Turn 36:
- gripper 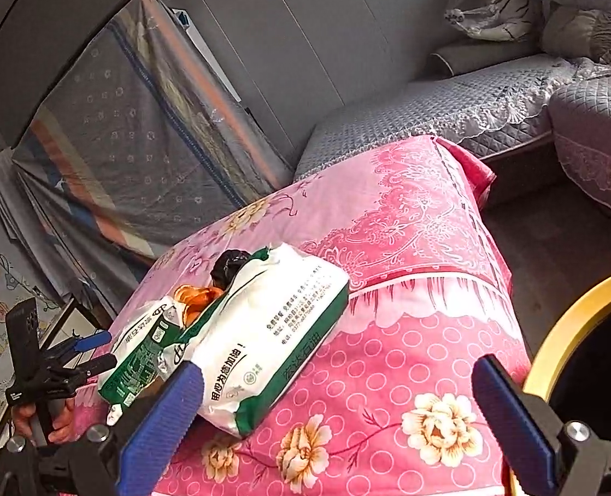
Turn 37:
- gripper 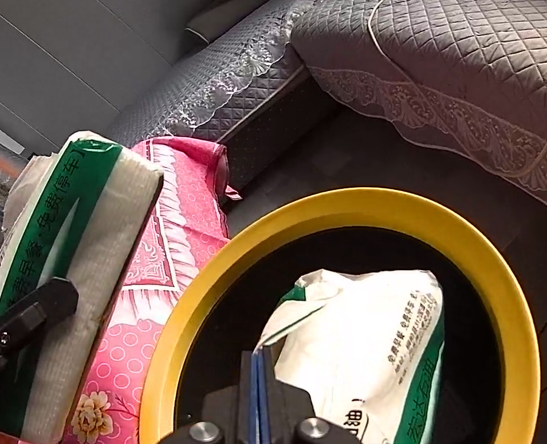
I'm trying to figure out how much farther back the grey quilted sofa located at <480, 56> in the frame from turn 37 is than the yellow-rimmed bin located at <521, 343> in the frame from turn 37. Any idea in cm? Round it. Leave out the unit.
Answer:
29
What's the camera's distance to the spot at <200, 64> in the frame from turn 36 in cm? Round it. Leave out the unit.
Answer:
142
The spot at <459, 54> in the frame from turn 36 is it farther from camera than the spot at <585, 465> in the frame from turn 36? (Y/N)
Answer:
Y
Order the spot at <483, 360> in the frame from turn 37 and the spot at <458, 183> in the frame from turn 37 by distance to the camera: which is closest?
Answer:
spot at <483, 360> in the frame from turn 37
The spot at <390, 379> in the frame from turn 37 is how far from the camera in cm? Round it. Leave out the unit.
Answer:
12
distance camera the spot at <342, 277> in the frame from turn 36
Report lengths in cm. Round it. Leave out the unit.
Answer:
28
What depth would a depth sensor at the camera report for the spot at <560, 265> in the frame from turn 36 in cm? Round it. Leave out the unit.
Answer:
78
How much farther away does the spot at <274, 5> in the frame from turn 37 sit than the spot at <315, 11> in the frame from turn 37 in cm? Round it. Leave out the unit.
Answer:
46
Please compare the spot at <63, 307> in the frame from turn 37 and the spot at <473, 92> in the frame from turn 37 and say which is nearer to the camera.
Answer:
spot at <63, 307> in the frame from turn 37
